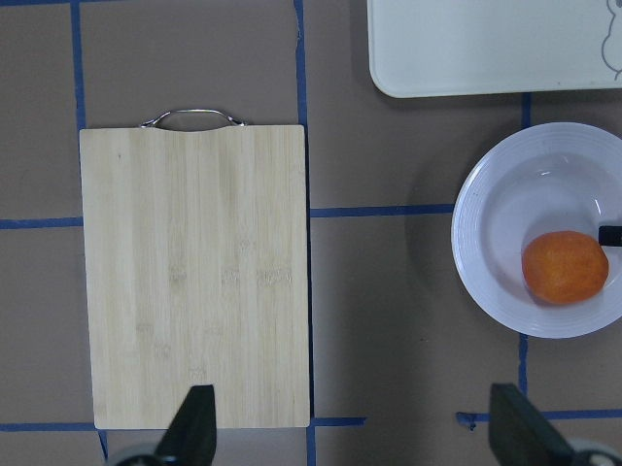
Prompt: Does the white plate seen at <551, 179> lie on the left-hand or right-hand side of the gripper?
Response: right

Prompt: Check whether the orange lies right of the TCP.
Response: yes

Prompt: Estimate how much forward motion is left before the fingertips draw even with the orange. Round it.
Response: about 27 centimeters

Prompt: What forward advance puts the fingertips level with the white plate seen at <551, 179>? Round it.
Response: about 33 centimeters

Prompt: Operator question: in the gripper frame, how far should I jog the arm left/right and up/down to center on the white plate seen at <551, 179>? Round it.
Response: 24 centimeters right, 8 centimeters up

